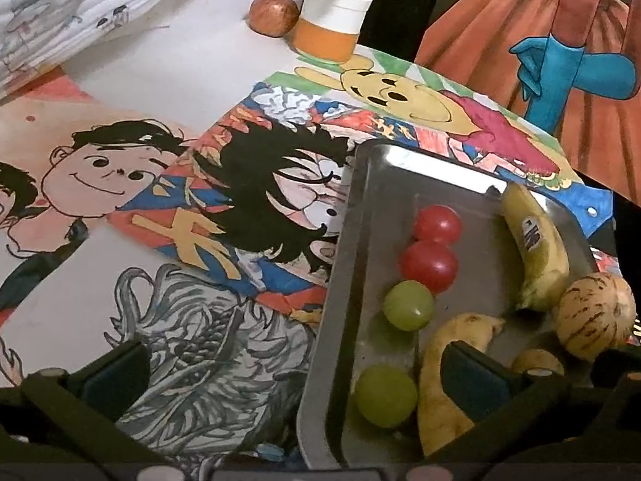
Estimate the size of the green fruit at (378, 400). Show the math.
True size ≈ 2.6 cm
Opposite edges: (363, 416), (407, 373)
Size in the image = √((407 - 363)² + (416 - 373)²) = 62 px
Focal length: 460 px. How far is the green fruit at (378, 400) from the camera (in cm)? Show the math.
Depth = focal length · true size / size in the image = 460 · 2.6 / 62 = 19.3 cm
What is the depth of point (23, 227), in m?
0.22
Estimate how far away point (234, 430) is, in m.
0.17
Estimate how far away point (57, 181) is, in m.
0.25
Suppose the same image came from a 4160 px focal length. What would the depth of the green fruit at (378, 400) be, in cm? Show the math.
Depth = focal length · true size / size in the image = 4160 · 2.6 / 62 = 174.5 cm
